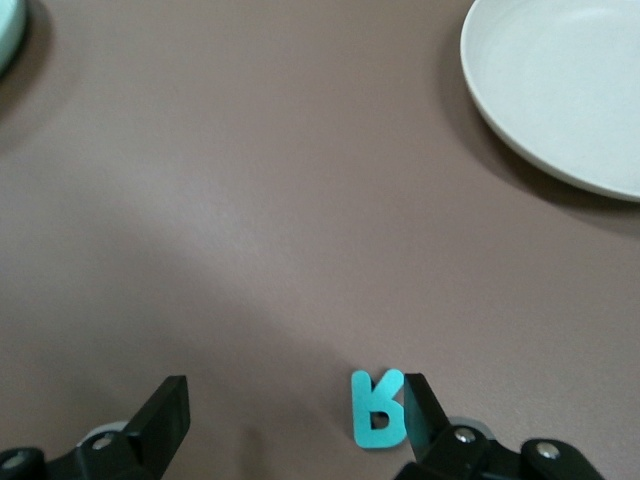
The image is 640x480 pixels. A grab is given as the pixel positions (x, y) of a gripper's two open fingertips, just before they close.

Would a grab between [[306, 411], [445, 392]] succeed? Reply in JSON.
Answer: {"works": true}

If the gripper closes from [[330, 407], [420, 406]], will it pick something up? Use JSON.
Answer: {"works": true}

